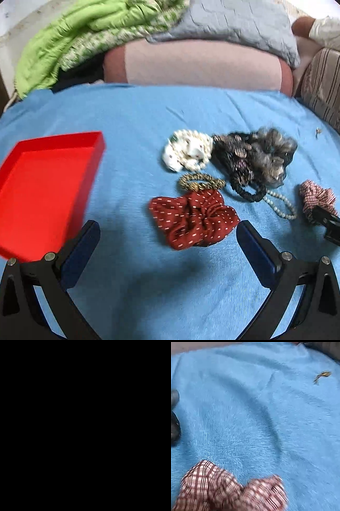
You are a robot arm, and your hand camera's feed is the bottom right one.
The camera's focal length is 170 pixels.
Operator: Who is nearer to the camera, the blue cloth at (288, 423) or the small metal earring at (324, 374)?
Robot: The blue cloth.
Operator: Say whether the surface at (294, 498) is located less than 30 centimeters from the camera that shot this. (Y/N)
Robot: Y.
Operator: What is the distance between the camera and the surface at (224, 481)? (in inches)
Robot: 4.3 inches.
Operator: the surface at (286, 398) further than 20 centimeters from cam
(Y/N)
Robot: Y.
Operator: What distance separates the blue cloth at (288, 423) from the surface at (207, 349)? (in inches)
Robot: 14.0 inches.
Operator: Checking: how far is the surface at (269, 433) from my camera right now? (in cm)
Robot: 18.9 centimeters.
